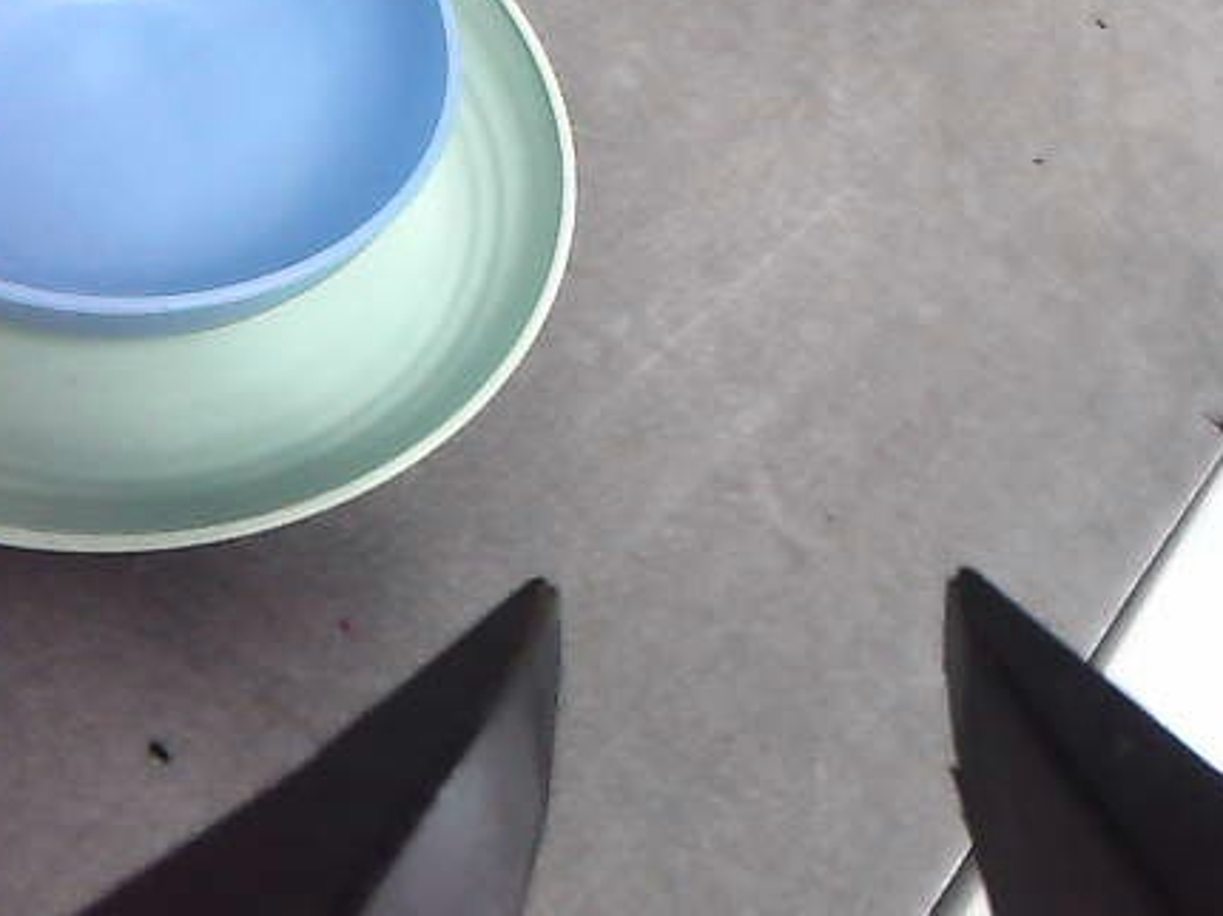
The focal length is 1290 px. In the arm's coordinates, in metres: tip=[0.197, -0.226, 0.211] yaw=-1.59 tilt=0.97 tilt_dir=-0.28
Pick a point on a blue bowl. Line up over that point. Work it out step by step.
Blue bowl: at (115, 32)
Spot straight below the gripper: (450, 895)
Error right in the image ≈ -0.103 m
Error up in the image ≈ 0.169 m
Image right, in the arm's axes = (cos(yaw), sin(yaw)) = (cos(-1.59), sin(-1.59)) = (-0.019, -1.000)
Image up, in the arm's axes = (-sin(yaw), cos(yaw)) = (1.000, -0.019)
Move = error right × image right + error up × image up = -0.103 × (-0.019, -1.000) + 0.169 × (1.000, -0.019) = (0.171, 0.100) m
New position = tip + move = (0.197, -0.226) + (0.171, 0.100) = (0.368, -0.126) m
Distance to move = √(0.171² + 0.100²) = 0.198 m
Already lined up (within 0.02 m)? 0.198 ≥ 0.02, so no
